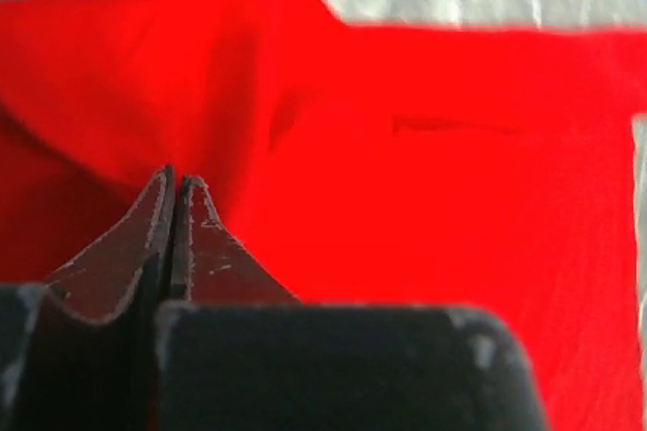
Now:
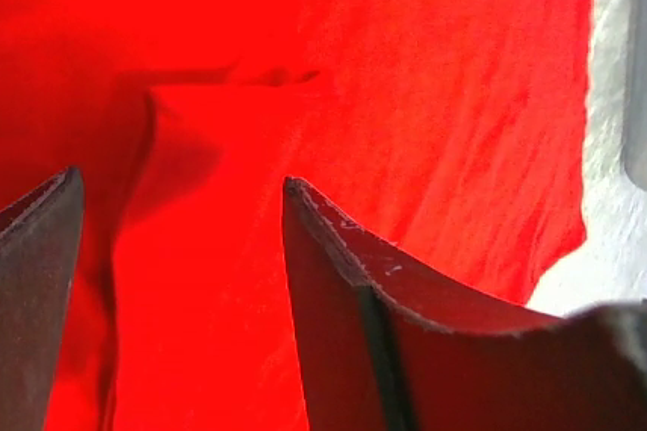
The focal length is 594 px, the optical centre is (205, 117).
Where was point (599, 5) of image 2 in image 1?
[643, 274]
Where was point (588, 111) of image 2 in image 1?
[645, 378]
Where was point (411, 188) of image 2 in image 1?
hidden
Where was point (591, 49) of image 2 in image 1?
[640, 317]
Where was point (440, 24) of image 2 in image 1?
[497, 265]
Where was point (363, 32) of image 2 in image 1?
[436, 260]
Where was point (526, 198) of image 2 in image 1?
out of view
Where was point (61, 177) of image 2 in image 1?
on the gripper
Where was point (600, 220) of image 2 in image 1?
out of view
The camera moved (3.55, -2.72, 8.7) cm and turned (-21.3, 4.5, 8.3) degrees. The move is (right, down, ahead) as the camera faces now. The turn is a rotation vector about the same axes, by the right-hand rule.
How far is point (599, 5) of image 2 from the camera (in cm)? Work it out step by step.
In image 1: (643, 274)
Lens distortion: too large to triangulate
Depth ≈ 44.8 cm
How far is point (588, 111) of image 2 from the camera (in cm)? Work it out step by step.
In image 1: (645, 378)
Lens distortion: too large to triangulate
Depth ≈ 48.0 cm
